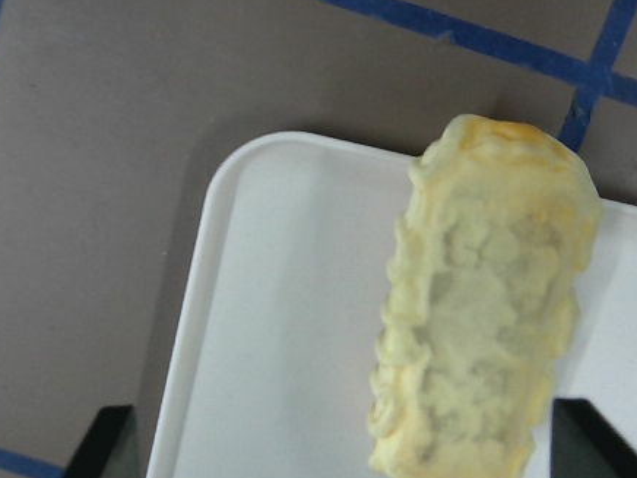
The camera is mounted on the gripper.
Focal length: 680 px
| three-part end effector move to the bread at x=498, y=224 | Right 0.059 meters / up 0.032 meters / forward 0.076 meters. |
